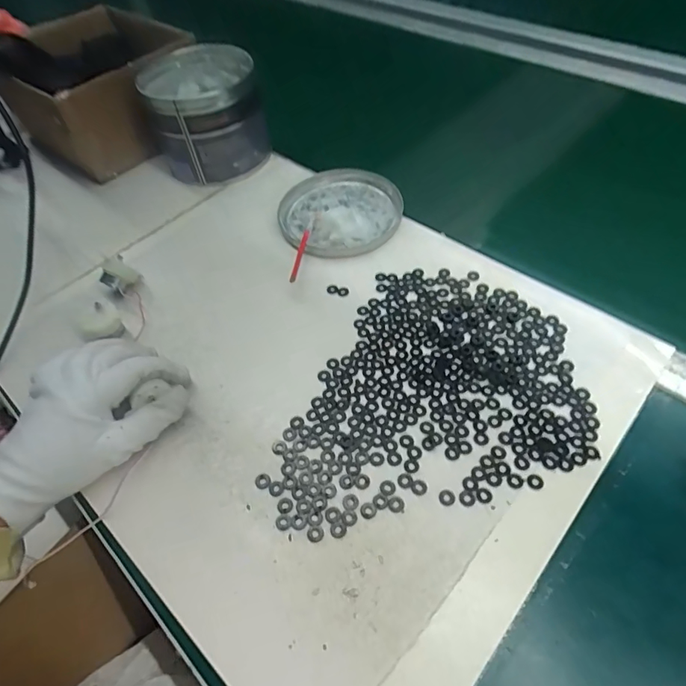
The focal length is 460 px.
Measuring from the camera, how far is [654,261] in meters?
0.772

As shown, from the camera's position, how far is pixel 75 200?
21.43 inches

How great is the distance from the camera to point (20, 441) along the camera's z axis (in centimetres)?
31.2

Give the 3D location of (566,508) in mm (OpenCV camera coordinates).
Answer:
(145, 107, 301)

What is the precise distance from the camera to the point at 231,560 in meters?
0.297

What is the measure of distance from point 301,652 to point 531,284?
13.28 inches

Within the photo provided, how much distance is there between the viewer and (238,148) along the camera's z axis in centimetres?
51.1

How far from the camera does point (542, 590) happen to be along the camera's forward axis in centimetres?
27.5

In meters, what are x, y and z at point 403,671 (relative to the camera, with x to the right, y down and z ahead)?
(0.033, 0.181, 0.256)

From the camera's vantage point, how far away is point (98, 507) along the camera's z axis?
32.3 cm

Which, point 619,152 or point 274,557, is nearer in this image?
point 274,557

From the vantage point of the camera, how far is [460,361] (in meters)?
0.376

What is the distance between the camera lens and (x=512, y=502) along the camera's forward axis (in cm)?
30.7

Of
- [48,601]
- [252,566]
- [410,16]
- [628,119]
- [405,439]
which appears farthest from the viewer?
[410,16]

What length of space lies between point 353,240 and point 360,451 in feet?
0.736

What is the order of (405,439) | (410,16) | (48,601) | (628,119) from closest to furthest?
(405,439)
(48,601)
(628,119)
(410,16)

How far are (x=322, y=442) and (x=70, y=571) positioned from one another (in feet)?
0.792

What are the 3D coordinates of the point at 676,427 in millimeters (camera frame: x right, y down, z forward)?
(237, 60, 330)

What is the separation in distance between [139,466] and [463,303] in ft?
0.955

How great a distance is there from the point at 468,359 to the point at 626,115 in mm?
494

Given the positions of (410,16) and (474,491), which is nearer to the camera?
(474,491)

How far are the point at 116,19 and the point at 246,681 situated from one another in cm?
72.5

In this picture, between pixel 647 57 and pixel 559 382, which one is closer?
pixel 559 382
